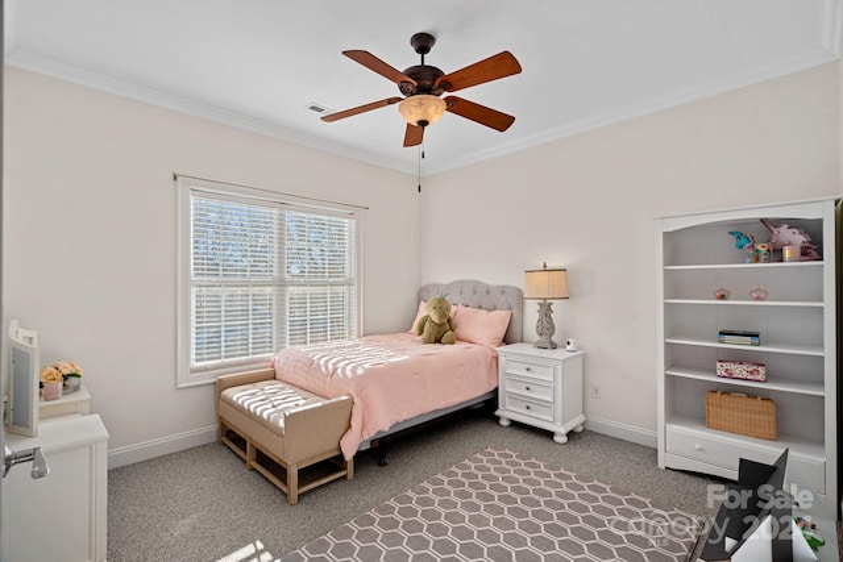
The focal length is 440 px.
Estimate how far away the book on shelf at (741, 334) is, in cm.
280.0
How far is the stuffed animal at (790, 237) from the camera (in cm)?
265.2
